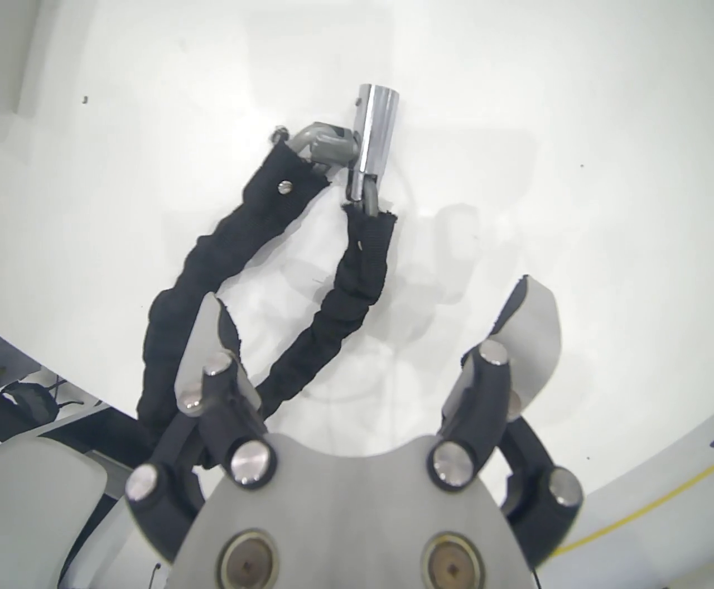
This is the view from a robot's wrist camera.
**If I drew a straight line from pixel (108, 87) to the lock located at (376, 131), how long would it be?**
14.5 cm

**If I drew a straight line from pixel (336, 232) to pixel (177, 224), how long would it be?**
9.6 cm

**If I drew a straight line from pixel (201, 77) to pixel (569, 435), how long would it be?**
35.0 cm

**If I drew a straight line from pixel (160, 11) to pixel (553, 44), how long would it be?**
18.2 cm

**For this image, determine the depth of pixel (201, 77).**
12.4 cm

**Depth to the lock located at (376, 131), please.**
11.4 cm

